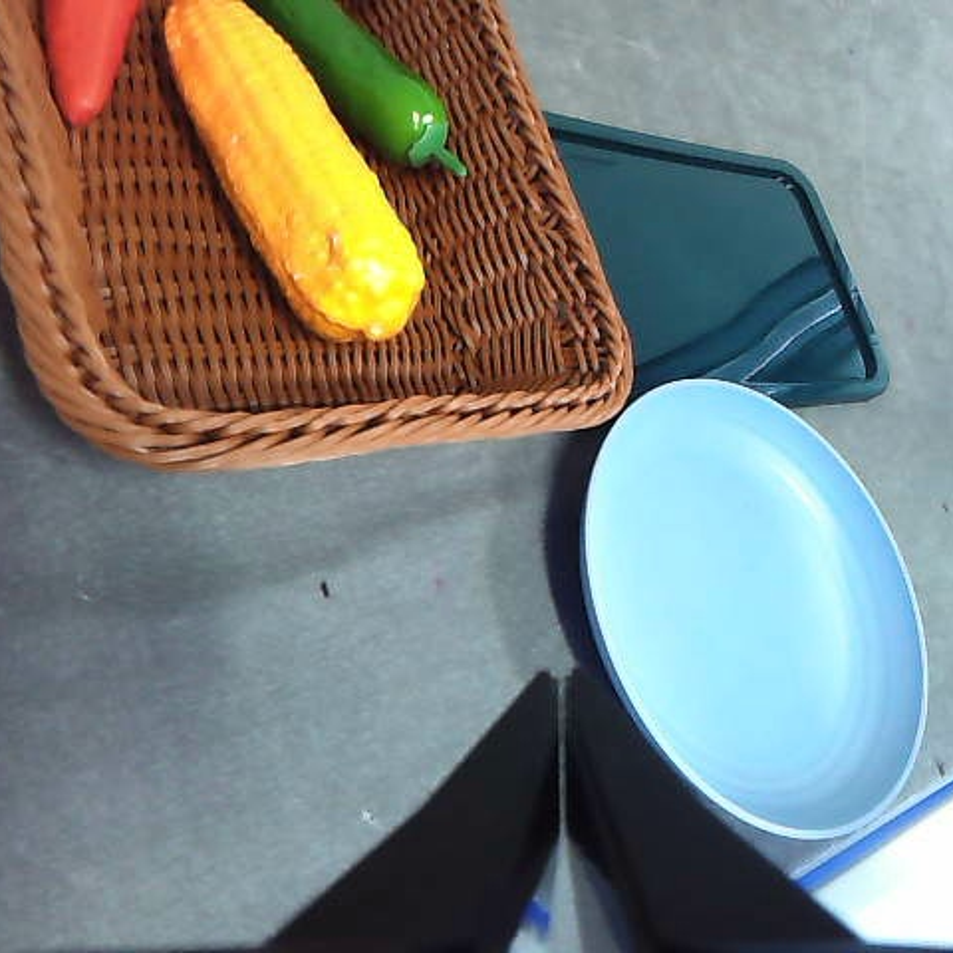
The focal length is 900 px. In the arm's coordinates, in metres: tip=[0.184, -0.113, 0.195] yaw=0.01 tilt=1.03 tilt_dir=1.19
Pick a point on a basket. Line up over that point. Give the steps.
Basket: pixel (132, 408)
Spot straight below the gripper: (224, 876)
Offset right in the picture ≈ -0.059 m
Offset up in the picture ≈ 0.094 m
Picture right, in the arm's axes = (cos(yaw), sin(yaw)) = (cos(0.01), sin(0.01)) = (1.000, 0.010)
Picture up, in the arm's axes = (-sin(yaw), cos(yaw)) = (-0.010, 1.000)
Move = offset right * picture right + offset up * picture up = -0.059 * (1.000, 0.010) + 0.094 * (-0.010, 1.000) = (-0.060, 0.093) m
Goal = tip + move = (0.184, -0.113) + (-0.060, 0.093) = (0.124, -0.020) m
Distance to move = sqrt((-0.060)^2 + 0.093^2) = 0.111 m
Lined up before the move (within 0.02 m)? 0.111 >= 0.02, so no
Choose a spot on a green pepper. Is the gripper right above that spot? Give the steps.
Green pepper: pixel (360, 78)
Spot straight below the gripper: (224, 876)
Offset right in the picture ≈ -0.016 m (measured parallel to the ground, though from here the point appears right of the landing spot)
Offset up in the picture ≈ 0.275 m
Picture right, in the arm's axes = (cos(yaw), sin(yaw)) = (cos(0.01), sin(0.01)) = (1.000, 0.010)
Picture up, in the arm's axes = (-sin(yaw), cos(yaw)) = (-0.010, 1.000)
Move = offset right * picture right + offset up * picture up = -0.016 * (1.000, 0.010) + 0.275 * (-0.010, 1.000) = (-0.019, 0.275) m
Goal = tip + move = (0.184, -0.113) + (-0.019, 0.275) = (0.165, 0.162) m
Distance to move = sqrt((-0.019)^2 + 0.275^2) = 0.276 m
Lined up (within 0.02 m)? 0.276 >= 0.02, so no
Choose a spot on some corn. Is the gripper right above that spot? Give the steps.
Corn: pixel (296, 171)
Spot straight below the gripper: (224, 876)
Offset right in the picture ≈ -0.034 m (measured parallel to the ground, though from here the point appears right of the landing spot)
Offset up in the picture ≈ 0.199 m
Picture right, in the arm's axes = (cos(yaw), sin(yaw)) = (cos(0.01), sin(0.01)) = (1.000, 0.010)
Picture up, in the arm's axes = (-sin(yaw), cos(yaw)) = (-0.010, 1.000)
Move = offset right * picture right + offset up * picture up = -0.034 * (1.000, 0.010) + 0.199 * (-0.010, 1.000) = (-0.036, 0.199) m
Goal = tip + move = (0.184, -0.113) + (-0.036, 0.199) = (0.148, 0.086) m
Distance to move = sqrt((-0.036)^2 + 0.199^2) = 0.202 m
Lined up (within 0.02 m)? 0.202 >= 0.02, so no
